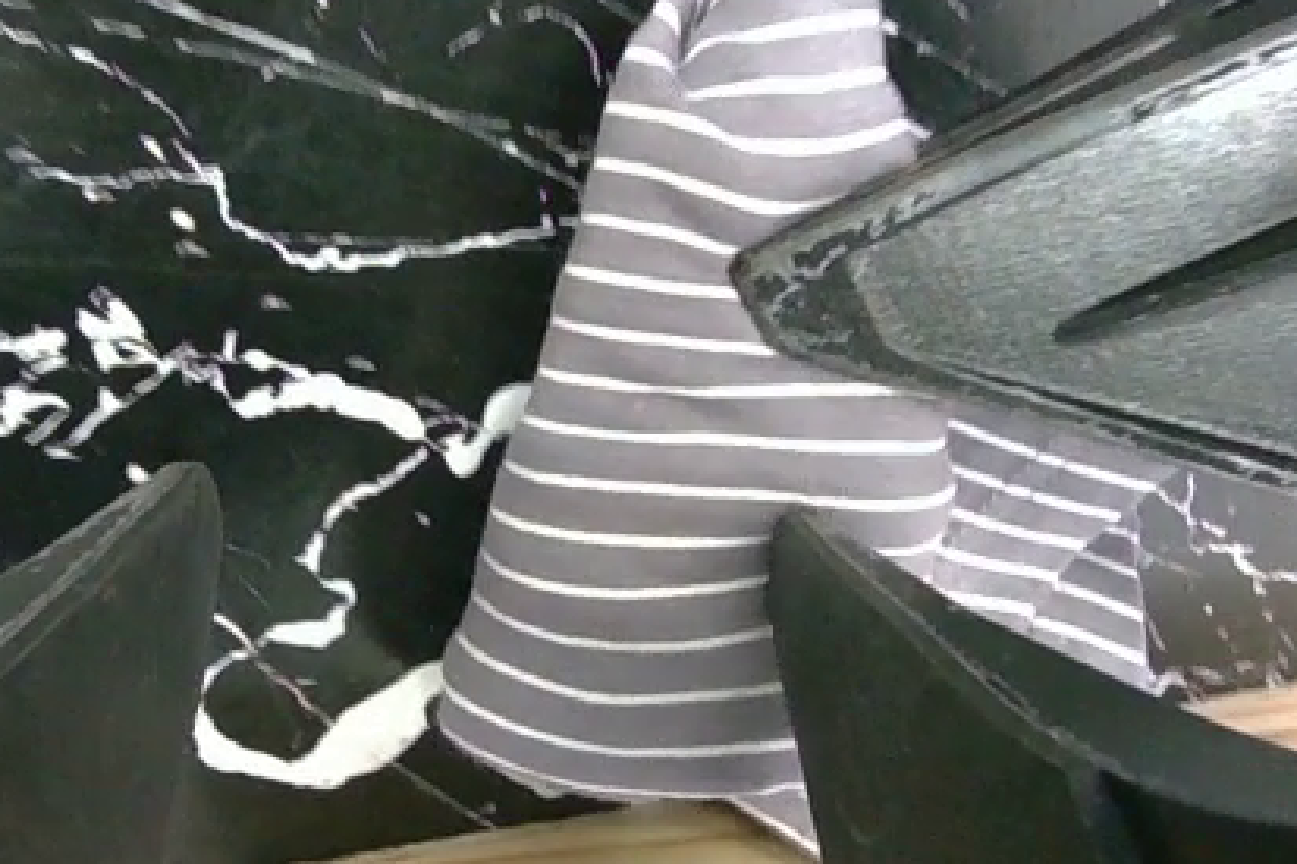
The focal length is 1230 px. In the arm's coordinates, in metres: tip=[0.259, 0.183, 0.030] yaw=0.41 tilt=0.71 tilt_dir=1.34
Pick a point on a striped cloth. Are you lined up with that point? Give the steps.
Striped cloth: pixel (613, 667)
Going straight down, the gripper lands at: (411, 475)
Error right in the picture: about 0.015 m
Error up in the picture: about -0.018 m
Picture right, in the arm's axes = (cos(yaw), sin(yaw)) = (cos(0.41), sin(0.41)) = (0.917, 0.399)
Picture up, in the arm's axes = (-sin(yaw), cos(yaw)) = (-0.399, 0.917)
Move = error right * picture right + error up * picture up = 0.015 * (0.917, 0.399) + (-0.018) * (-0.399, 0.917) = (0.021, -0.011) m
New position = tip + move = (0.259, 0.183) + (0.021, -0.011) = (0.280, 0.172) m
Length of the move = sqrt(0.021^2 + (-0.011)^2) = 0.024 m
Lined up (within 0.02 m)? 0.024 >= 0.02, so no
